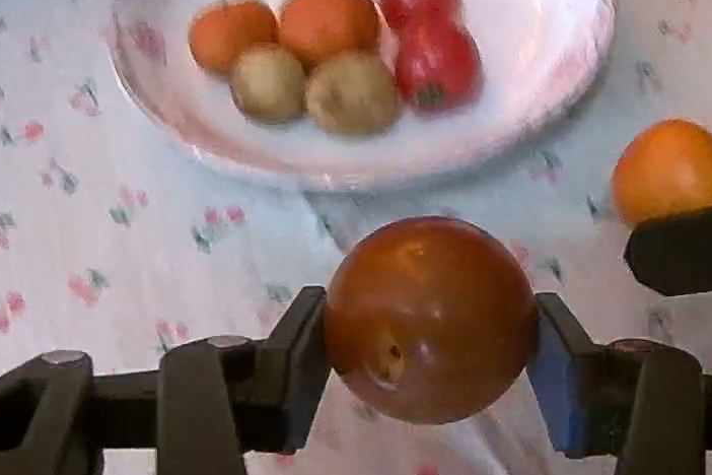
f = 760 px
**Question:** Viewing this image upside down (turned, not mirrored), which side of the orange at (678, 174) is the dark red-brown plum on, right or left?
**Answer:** right

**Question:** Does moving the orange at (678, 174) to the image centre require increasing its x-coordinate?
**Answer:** no

